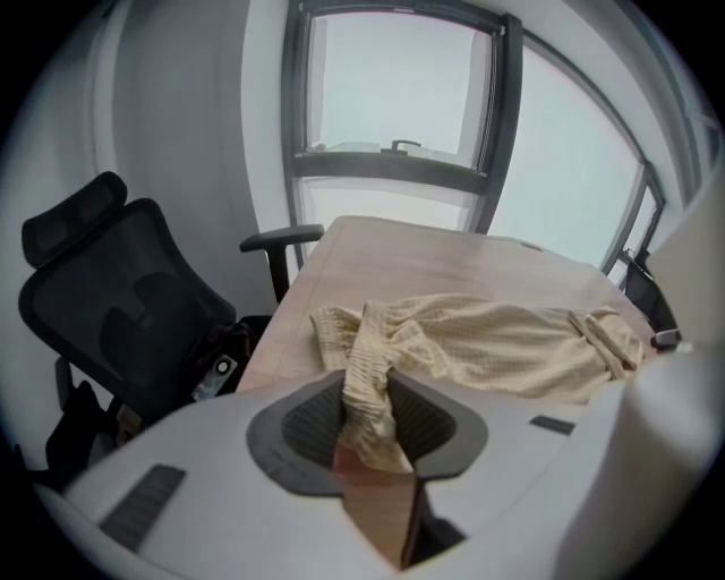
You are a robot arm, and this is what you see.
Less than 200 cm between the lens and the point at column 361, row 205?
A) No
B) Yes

B

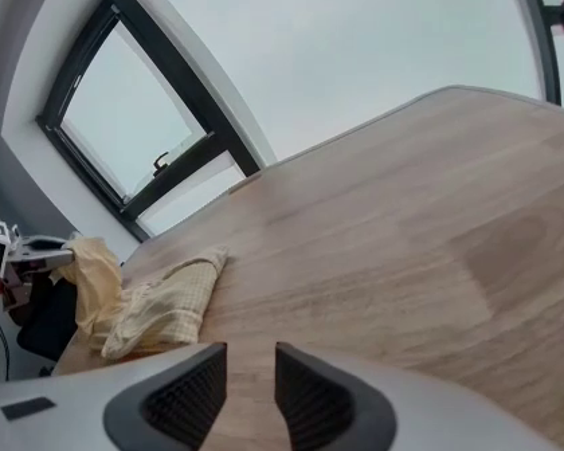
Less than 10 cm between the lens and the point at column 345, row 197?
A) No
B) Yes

A

